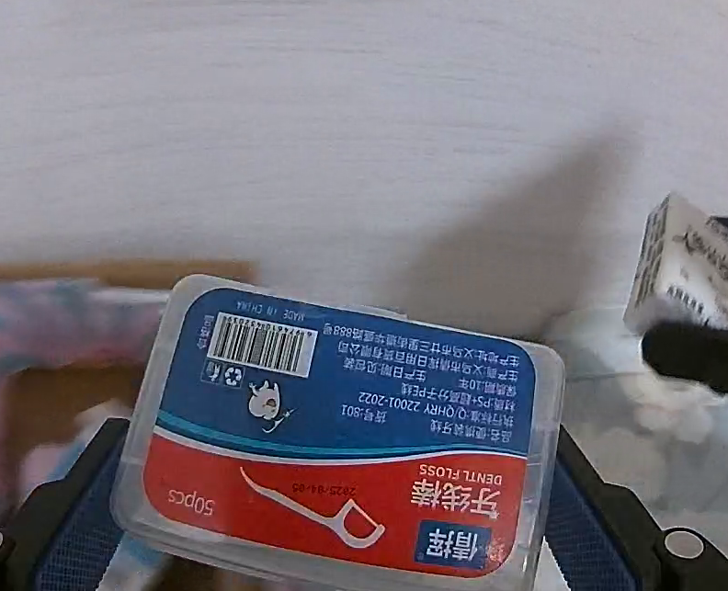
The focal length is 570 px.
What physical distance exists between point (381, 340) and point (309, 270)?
0.678 ft

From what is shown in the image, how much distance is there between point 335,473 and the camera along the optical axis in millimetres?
92

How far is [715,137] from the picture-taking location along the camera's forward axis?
27.0 cm

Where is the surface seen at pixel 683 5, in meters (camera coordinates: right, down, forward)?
(0.154, -0.139, 0.213)

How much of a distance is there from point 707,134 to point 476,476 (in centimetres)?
27.6

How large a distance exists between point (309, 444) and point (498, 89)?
0.699 ft

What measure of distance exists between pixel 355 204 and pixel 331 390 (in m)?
0.192

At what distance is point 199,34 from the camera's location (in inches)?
7.64

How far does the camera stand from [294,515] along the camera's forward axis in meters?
0.089

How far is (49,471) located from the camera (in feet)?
0.897

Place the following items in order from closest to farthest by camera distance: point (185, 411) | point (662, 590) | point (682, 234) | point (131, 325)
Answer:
point (662, 590) < point (185, 411) < point (682, 234) < point (131, 325)

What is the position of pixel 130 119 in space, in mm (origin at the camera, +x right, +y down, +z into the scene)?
(-94, -73, 211)

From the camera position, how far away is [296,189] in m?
0.263

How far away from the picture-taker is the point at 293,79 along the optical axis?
221 millimetres

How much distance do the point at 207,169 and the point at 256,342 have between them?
0.163 meters

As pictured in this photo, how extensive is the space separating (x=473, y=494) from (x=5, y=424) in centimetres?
31.6

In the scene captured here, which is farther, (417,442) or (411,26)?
(411,26)

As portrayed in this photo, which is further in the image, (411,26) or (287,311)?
(411,26)

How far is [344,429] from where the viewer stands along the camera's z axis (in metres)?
0.095

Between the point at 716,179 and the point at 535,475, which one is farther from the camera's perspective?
the point at 716,179

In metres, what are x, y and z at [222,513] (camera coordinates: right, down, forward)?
(-0.023, 0.036, 0.088)

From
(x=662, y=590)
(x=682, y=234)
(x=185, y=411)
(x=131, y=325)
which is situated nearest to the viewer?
(x=662, y=590)

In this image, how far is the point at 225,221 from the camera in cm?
26.4
